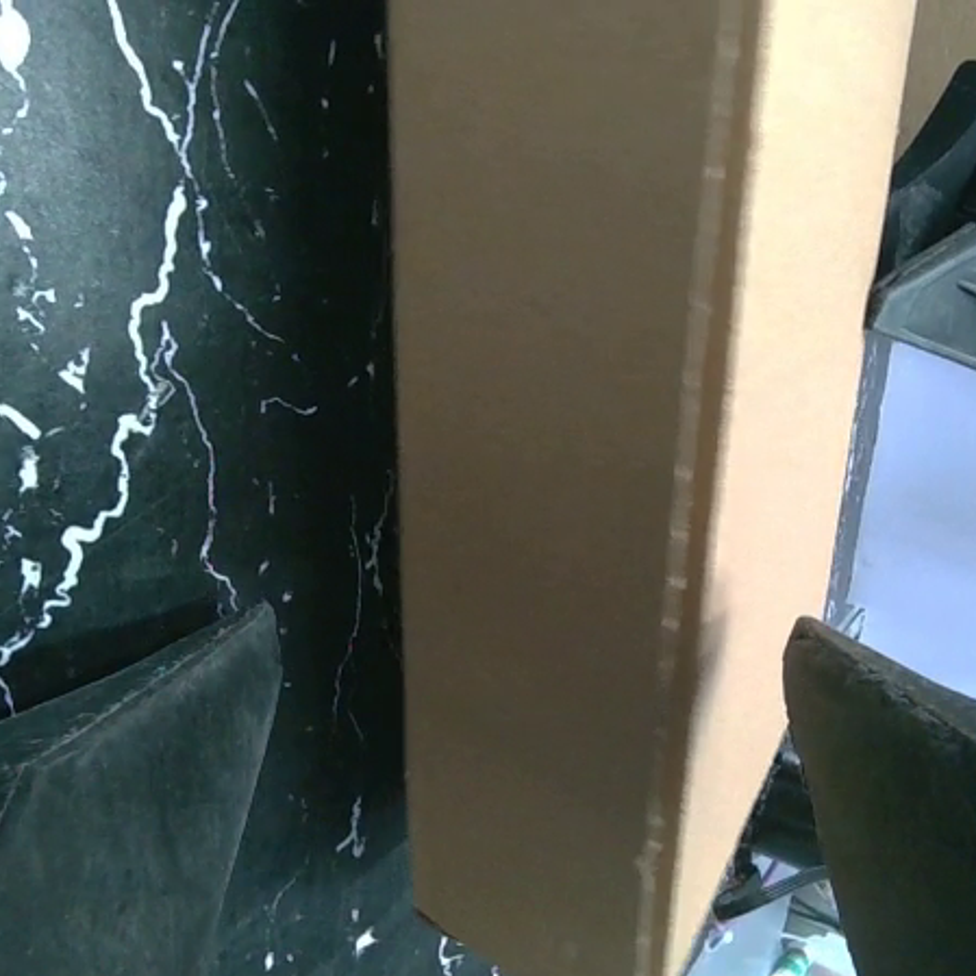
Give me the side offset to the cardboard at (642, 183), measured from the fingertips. Right 0.6 inches
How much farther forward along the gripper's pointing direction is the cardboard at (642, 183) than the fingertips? 0.9 inches
